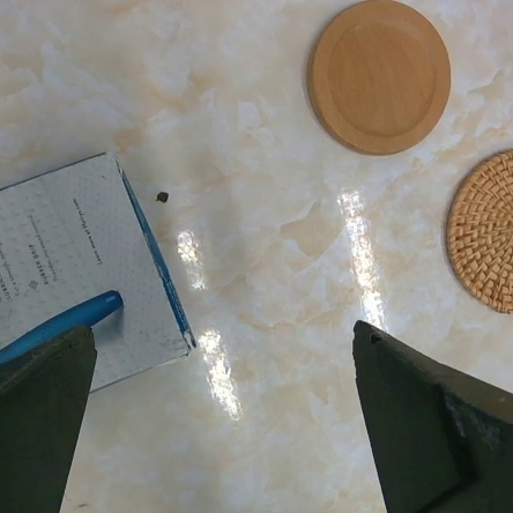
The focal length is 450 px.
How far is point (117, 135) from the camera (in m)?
0.257
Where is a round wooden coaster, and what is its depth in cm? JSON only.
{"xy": [380, 68], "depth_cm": 26.9}
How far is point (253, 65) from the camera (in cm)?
26.4
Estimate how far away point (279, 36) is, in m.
0.264
